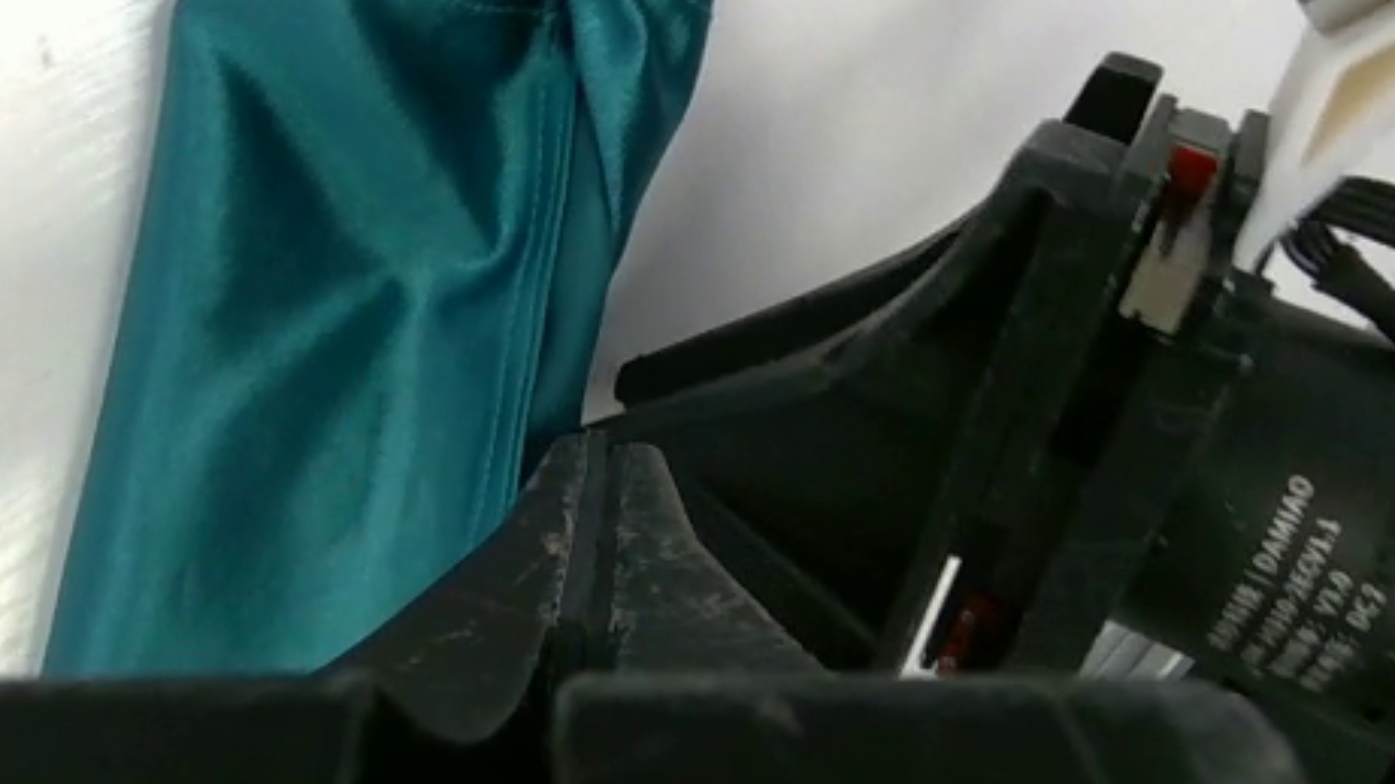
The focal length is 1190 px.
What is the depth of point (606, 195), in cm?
24.4
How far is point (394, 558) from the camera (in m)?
0.230
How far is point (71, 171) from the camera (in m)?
0.190
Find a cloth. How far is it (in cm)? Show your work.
Pixel: (437, 31)
Edges: (147, 198), (590, 351)
Apparent size = sqrt((590 - 147)**2 + (351 - 198)**2) = 469 px
True size ~ 9.1 cm
Distance from the camera = focal length * true size / apparent size = 1190 * 9.1 / 469 = 23.1 cm
